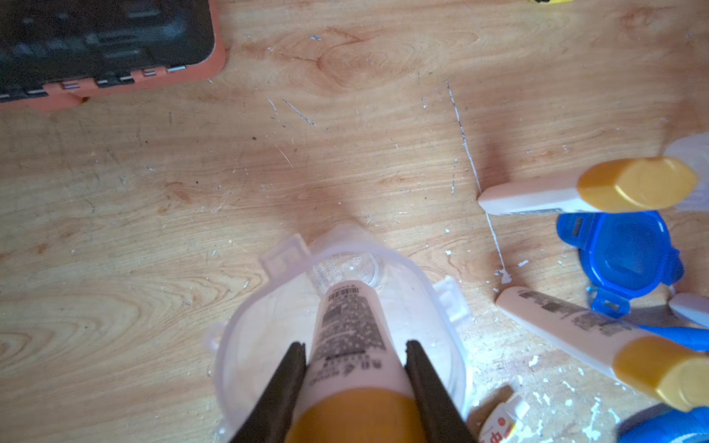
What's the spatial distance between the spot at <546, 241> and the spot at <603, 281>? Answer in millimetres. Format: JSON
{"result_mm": 57}

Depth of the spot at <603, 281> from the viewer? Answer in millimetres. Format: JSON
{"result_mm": 225}

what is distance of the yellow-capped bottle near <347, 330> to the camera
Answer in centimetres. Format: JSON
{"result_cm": 8.8}

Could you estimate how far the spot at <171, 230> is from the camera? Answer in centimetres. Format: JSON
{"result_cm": 20.8}

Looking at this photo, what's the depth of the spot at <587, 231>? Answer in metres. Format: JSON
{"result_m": 0.227}

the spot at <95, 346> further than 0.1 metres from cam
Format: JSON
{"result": true}

